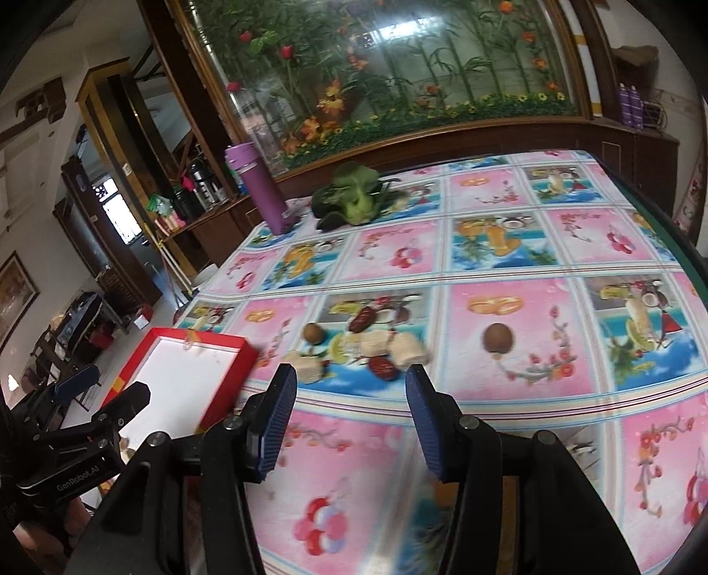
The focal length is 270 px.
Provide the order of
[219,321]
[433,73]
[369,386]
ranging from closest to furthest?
[369,386], [219,321], [433,73]

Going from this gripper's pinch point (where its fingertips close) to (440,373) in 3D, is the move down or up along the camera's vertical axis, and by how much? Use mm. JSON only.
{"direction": "down", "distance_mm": 22}

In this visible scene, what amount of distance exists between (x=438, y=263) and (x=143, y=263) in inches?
173.15

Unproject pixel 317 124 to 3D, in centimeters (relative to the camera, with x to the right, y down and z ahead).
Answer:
(-16.6, -87.2, 114.9)

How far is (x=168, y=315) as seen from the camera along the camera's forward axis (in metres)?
2.525

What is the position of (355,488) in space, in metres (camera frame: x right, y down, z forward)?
(0.003, 0.130, 0.155)

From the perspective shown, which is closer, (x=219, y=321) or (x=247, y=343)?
(x=247, y=343)

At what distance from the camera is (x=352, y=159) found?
3.922ft

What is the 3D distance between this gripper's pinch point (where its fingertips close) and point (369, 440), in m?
0.086

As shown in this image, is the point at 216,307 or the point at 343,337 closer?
the point at 343,337

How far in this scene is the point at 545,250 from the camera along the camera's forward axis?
0.249m

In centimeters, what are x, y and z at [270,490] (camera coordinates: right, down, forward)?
(-6.3, 15.1, 17.0)

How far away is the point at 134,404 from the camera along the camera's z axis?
12.8 centimetres

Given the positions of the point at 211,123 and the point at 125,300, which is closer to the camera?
the point at 211,123

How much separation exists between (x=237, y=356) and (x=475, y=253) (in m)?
0.288

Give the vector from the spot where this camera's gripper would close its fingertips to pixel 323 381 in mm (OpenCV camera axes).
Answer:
(-26, 39, 110)

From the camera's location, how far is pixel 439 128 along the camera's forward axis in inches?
39.70

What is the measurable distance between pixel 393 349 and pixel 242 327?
234 millimetres

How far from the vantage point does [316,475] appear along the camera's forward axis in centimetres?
17.1

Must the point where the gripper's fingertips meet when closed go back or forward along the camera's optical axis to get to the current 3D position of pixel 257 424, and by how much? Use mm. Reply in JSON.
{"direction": "back", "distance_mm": 52}

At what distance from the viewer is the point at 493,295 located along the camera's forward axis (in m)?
0.236

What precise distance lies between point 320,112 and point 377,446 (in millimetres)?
1400

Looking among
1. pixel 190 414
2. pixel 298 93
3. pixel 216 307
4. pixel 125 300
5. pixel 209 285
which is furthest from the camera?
pixel 125 300

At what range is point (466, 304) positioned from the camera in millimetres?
243

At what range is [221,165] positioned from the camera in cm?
138.8

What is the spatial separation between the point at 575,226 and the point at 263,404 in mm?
384

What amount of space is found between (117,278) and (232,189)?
2881 mm
